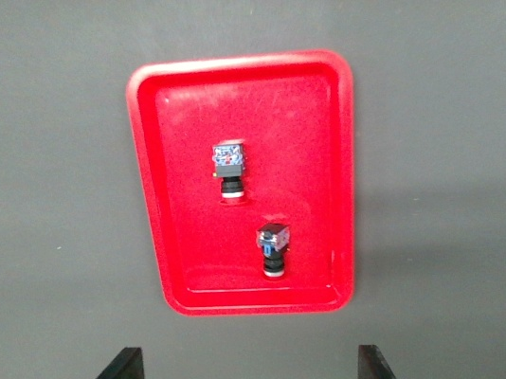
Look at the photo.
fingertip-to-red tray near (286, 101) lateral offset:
Right: 2.3 centimeters.
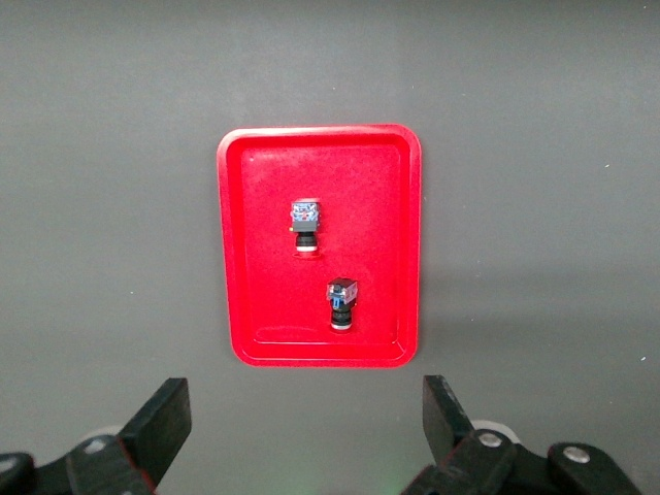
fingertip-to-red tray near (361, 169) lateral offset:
Right: 4.8 centimeters.
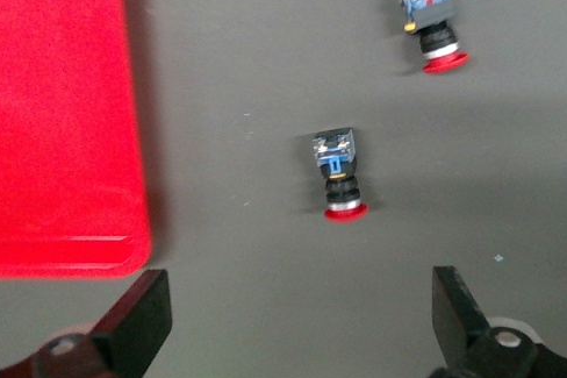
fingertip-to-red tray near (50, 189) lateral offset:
Left: 24.9 centimeters.
